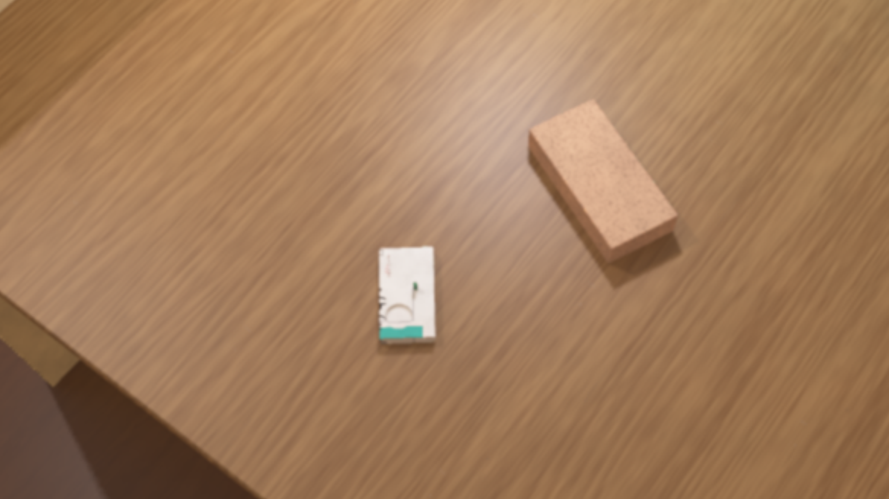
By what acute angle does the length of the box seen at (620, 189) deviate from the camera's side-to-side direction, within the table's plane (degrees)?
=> 62°.
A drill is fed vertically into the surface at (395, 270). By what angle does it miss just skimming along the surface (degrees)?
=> 90°.
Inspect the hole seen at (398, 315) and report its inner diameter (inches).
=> 1 in.
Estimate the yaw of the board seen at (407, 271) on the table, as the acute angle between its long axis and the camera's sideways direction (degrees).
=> 89°.
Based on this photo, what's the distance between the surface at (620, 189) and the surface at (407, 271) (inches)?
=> 9 in.
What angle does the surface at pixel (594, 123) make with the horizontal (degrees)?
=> 0°.
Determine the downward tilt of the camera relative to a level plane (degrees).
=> 61°.
